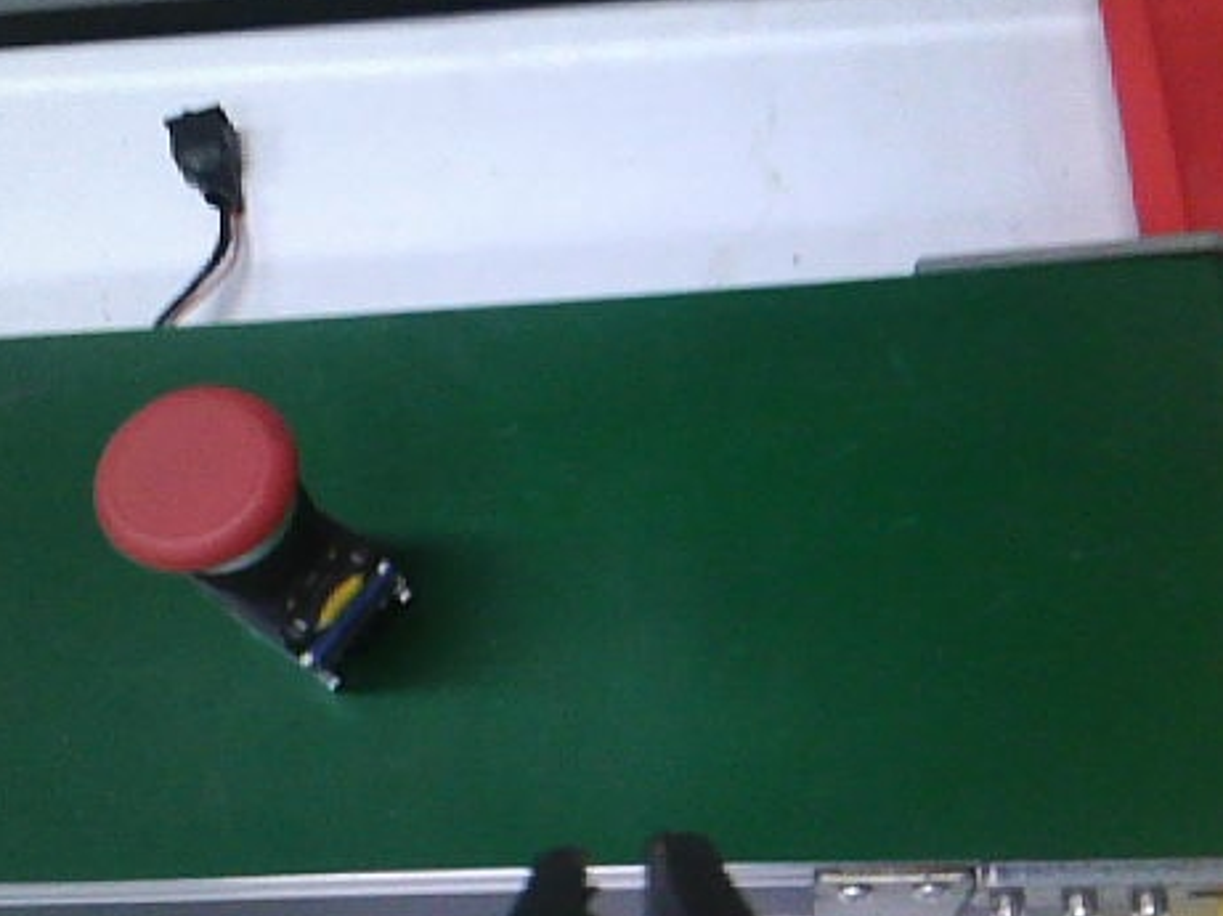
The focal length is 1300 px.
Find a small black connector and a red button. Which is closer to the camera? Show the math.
Small black connector: at (202, 134), depth ≈ 44.2 cm
Red button: at (194, 484), depth ≈ 23.9 cm
Compare the depths: 23.9 < 44.2
Closer: red button
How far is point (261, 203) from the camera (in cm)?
44.6
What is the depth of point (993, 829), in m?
0.272
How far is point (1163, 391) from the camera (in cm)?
30.5
